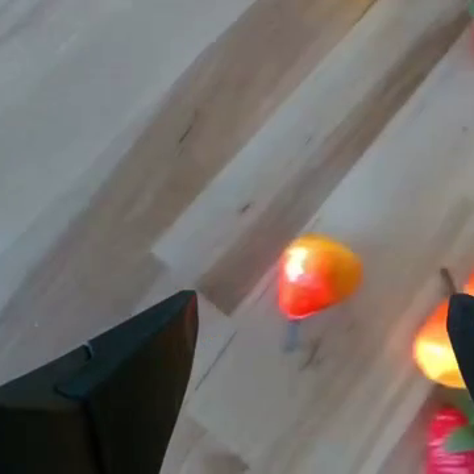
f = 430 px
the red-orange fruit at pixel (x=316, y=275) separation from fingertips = 5.0 cm.
